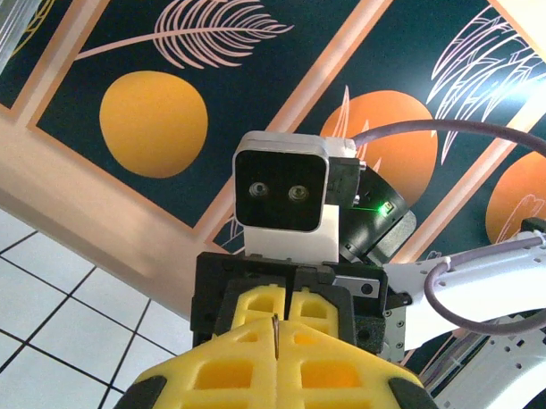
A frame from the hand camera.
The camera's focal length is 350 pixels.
**I'm trying to figure out if point (214, 291) or point (185, 300) is closer to the camera. Which?
Options: point (214, 291) | point (185, 300)**
point (214, 291)

**How far into the scene is point (63, 329), counting from the camera?
Options: 412 mm | 190 mm | 40 mm | 87 mm**
412 mm

**Checking: how far is point (316, 383) from my camera right now?
Options: 117 mm | 72 mm | 188 mm | 302 mm**
72 mm

**Of point (517, 377) and point (449, 320), which one is farther from the camera?
Options: point (449, 320) | point (517, 377)**
point (517, 377)

**What's the spatial distance between point (449, 320) and point (185, 300)?
Options: 296 mm | 510 mm**
510 mm

